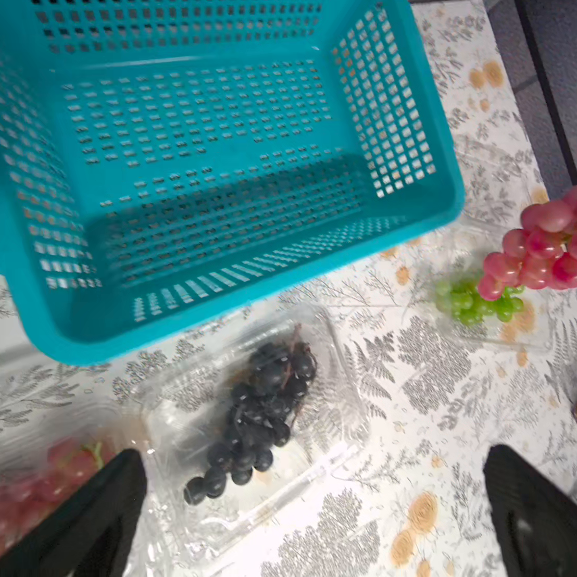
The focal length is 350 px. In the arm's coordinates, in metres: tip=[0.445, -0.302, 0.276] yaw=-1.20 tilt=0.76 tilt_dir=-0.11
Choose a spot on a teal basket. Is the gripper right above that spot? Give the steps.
Teal basket: pixel (192, 111)
Spot straight below the gripper: (199, 373)
Gap right in the image ~ -0.020 m
Gap up in the image ~ 0.233 m
Image right, in the arm's axes = (cos(yaw), sin(yaw)) = (cos(-1.20), sin(-1.20)) = (0.362, -0.932)
Image up, in the arm's axes = (-sin(yaw), cos(yaw)) = (0.932, 0.362)
Move = gap right * image right + gap up * image up = -0.020 * (0.362, -0.932) + 0.233 * (0.932, 0.362) = (0.210, 0.103) m
Goal = tip + move = (0.445, -0.302) + (0.210, 0.103) = (0.655, -0.199) m
Length of the move = sqrt(0.210**2 + 0.103**2) = 0.234 m
Lined up (within 0.02 m)? 0.234 >= 0.02, so no
